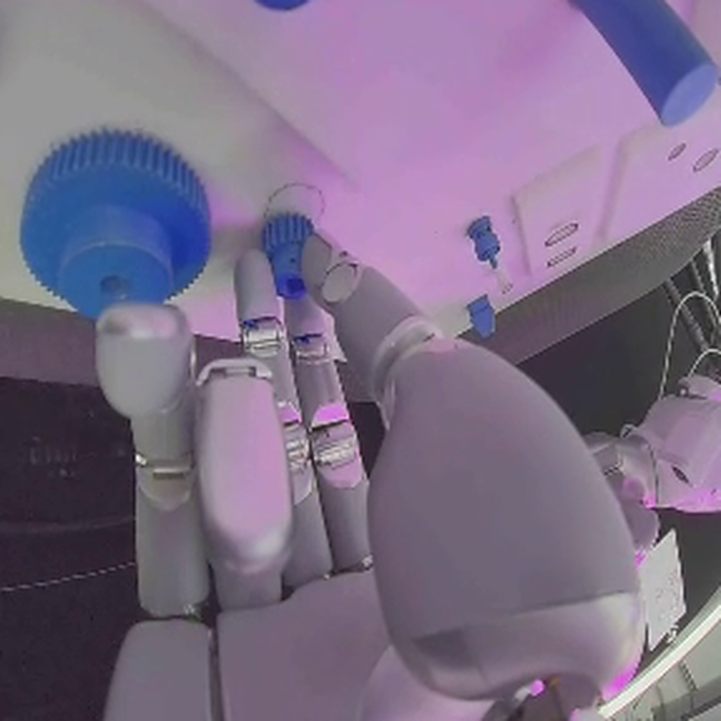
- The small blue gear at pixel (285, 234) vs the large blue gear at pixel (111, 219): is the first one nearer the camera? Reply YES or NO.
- NO
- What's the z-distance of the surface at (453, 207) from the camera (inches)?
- around 6 in
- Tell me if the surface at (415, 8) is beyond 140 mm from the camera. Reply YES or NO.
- NO
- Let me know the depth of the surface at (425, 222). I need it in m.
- around 0.16 m
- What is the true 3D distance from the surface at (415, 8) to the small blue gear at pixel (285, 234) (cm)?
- around 8 cm
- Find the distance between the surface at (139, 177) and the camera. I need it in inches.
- around 3 in
